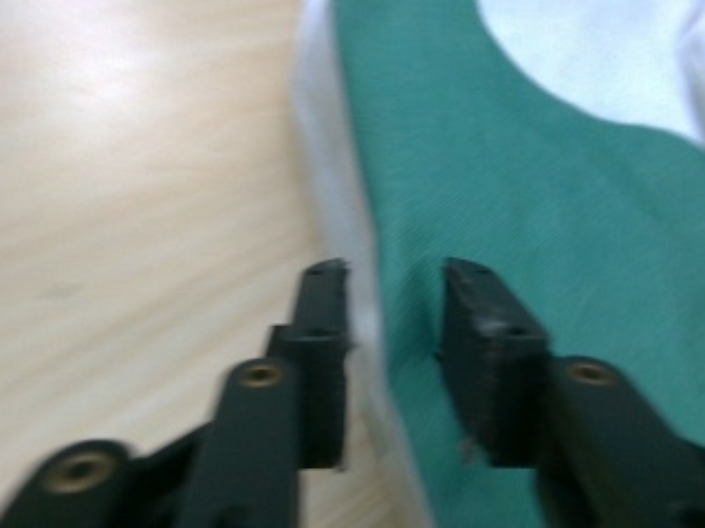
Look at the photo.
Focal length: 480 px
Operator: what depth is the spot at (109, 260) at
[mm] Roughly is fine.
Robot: It's about 188 millimeters away.
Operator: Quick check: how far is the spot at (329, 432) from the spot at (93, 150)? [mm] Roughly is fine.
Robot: Roughly 189 millimeters in a straight line.
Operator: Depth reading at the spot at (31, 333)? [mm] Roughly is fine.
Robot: About 174 millimeters.
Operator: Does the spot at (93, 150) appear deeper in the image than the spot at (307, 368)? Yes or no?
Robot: Yes.
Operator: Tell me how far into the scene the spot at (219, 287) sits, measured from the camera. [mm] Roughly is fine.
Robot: I'd say 185 millimeters.
